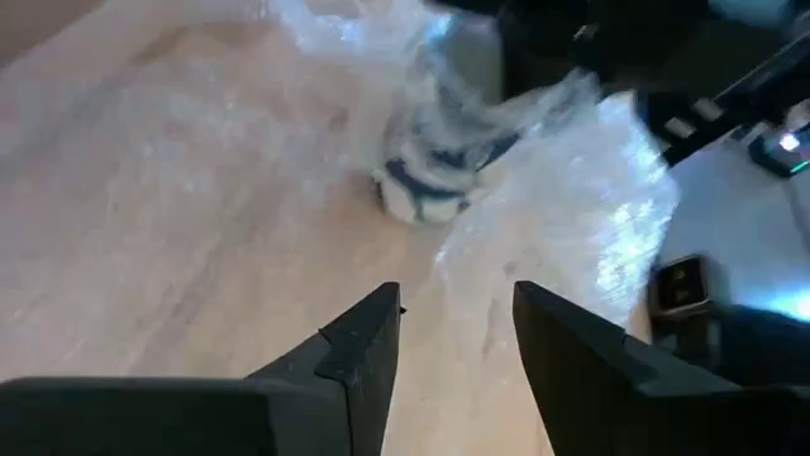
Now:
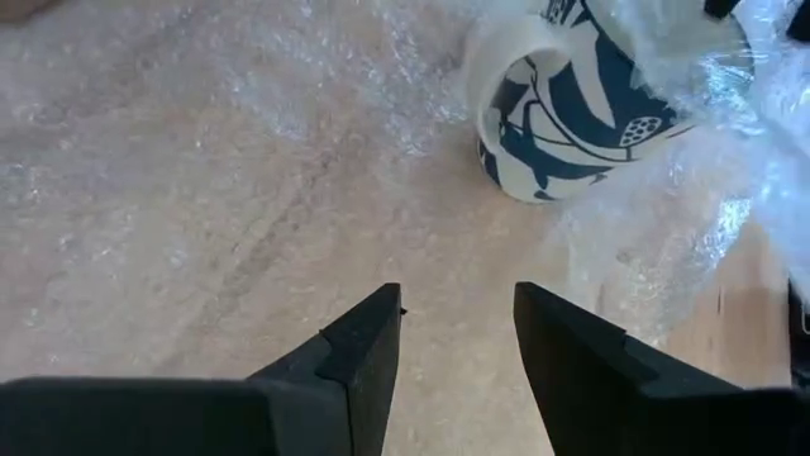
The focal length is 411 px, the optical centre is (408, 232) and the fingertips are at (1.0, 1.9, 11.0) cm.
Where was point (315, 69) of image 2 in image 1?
[223, 129]
